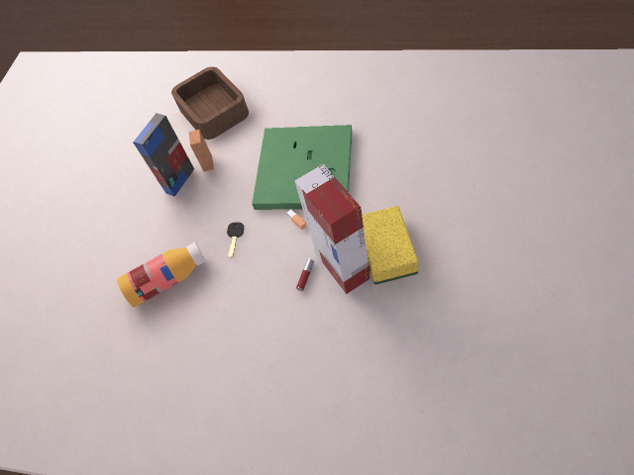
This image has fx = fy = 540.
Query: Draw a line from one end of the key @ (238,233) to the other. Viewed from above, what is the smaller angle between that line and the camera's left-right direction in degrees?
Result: 85°
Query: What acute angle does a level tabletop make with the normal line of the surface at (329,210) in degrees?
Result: 90°
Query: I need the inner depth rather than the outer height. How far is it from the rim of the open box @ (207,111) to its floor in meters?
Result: 0.03 m
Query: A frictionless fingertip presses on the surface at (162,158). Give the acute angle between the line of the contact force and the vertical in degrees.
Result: 90°
